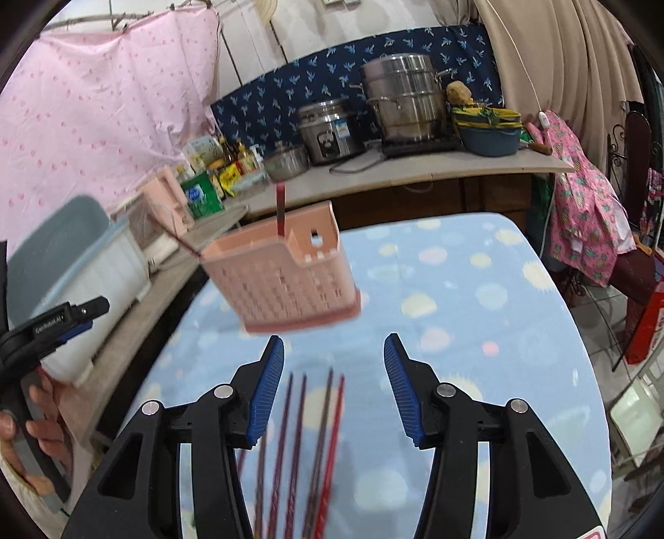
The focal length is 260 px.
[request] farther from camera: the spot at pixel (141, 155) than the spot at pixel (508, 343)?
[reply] yes
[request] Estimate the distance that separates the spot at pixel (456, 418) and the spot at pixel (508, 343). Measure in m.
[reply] 0.243
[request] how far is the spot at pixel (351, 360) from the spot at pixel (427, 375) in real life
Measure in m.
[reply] 0.221
